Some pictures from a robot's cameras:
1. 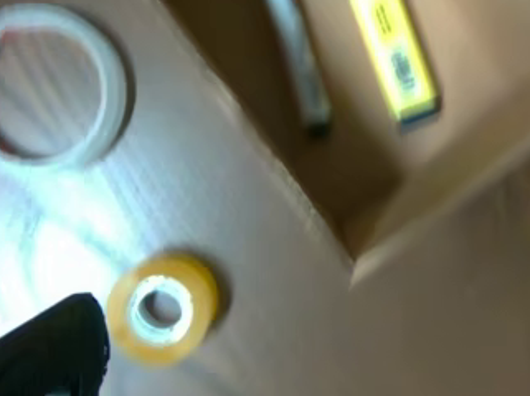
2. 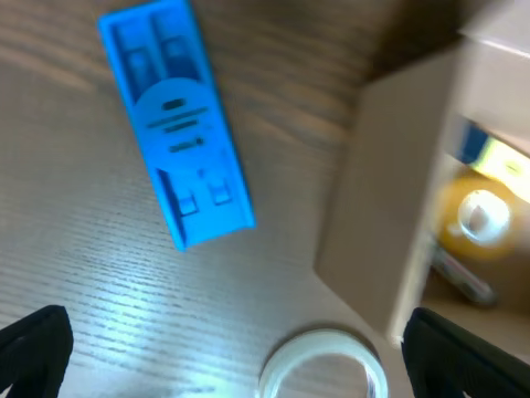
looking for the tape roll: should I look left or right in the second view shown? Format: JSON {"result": "right"}
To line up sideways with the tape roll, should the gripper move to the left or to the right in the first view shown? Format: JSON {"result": "left"}
